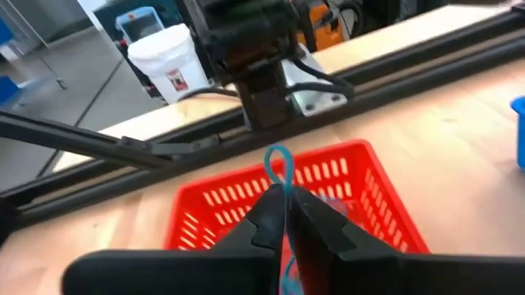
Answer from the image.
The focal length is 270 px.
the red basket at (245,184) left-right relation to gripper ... left
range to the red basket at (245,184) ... 0.219 metres
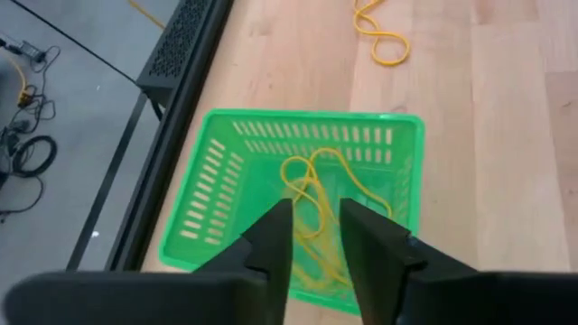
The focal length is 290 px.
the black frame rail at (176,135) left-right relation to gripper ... left
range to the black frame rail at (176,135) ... 0.279 metres
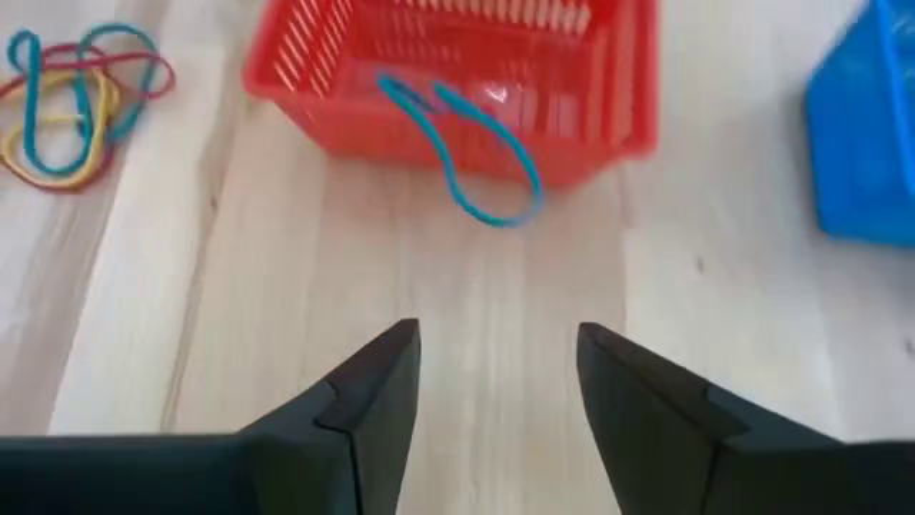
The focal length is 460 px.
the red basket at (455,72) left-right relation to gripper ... left
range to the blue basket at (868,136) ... 0.200 metres
